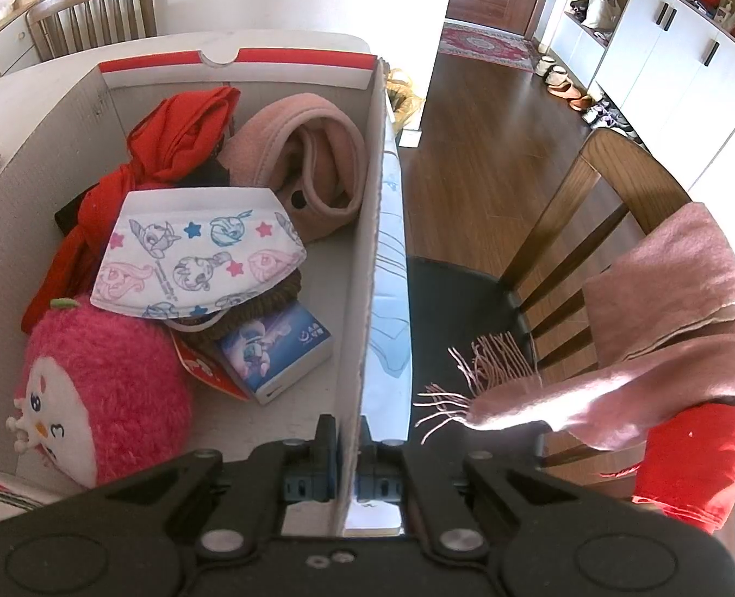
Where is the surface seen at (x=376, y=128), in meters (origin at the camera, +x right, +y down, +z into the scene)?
(0.006, -0.089, 0.200)

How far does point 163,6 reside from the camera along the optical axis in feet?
2.913

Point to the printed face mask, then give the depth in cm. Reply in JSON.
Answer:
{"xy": [200, 258], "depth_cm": 18.7}

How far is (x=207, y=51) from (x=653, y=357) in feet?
2.052

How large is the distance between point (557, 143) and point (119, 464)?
207.4 cm

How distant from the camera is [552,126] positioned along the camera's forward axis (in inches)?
70.96

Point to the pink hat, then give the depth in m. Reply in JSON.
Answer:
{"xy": [309, 159], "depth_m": 0.226}

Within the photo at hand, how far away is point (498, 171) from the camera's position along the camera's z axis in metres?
1.512

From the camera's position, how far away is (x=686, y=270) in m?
0.325

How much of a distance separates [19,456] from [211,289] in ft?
0.569

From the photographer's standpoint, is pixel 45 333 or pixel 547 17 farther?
pixel 547 17

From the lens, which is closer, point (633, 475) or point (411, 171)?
point (633, 475)

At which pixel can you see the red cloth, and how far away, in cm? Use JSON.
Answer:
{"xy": [156, 159], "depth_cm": 18.4}

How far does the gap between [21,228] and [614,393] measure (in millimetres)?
542

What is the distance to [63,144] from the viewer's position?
0.669 feet

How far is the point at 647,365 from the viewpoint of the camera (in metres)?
0.338

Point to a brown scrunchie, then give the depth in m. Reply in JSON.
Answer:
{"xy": [265, 296], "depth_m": 0.208}

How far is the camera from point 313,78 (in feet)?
0.787

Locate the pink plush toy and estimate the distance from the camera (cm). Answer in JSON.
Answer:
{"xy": [101, 387], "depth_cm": 13.7}

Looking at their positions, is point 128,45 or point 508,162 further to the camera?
point 508,162

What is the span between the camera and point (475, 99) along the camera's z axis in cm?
180.4

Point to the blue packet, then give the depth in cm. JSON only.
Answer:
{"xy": [275, 352], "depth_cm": 20.4}

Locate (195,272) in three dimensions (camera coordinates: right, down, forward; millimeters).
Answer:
(-83, -13, 184)
